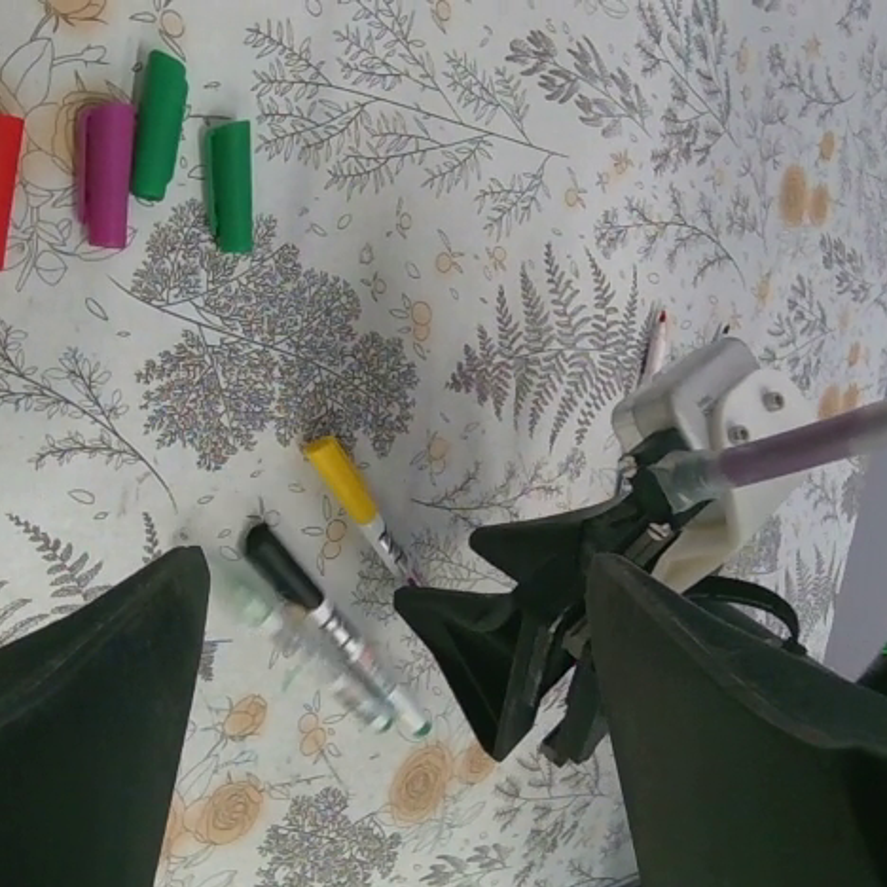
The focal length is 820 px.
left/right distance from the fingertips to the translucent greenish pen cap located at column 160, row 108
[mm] 74 millimetres to the left.
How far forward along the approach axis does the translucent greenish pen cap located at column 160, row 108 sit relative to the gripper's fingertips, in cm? Roughly 15.6 centimetres.
